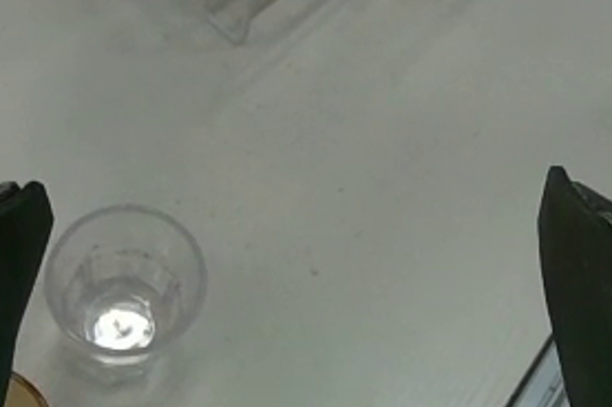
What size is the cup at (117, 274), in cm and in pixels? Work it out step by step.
Physical size ≈ 7.1 cm
Opposite edges: (70, 227), (178, 335)
Apparent size = √((178 − 70)² + (335 − 227)²) = 153 px
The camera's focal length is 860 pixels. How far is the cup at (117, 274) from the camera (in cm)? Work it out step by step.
Depth = focal length × physical size / apparent size = 860 × 7.1 / 153 = 39.9 cm
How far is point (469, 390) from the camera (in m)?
0.42
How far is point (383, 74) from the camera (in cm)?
52.0
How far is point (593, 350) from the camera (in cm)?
12.0
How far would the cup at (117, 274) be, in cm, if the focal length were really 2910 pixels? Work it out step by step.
Depth = focal length × physical size / apparent size = 2910 × 7.1 / 153 = 135.0 cm
